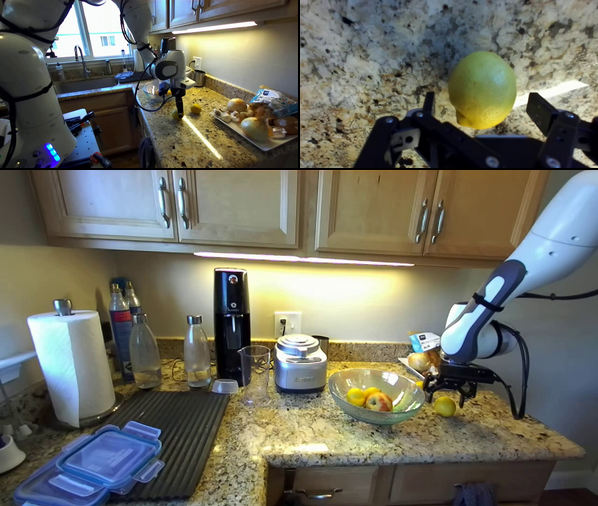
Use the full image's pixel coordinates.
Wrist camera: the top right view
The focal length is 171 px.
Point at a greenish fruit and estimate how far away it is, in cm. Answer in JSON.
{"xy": [482, 87], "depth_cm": 13.0}
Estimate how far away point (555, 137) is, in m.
0.087
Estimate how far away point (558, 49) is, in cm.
17.1
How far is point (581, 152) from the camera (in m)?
0.228
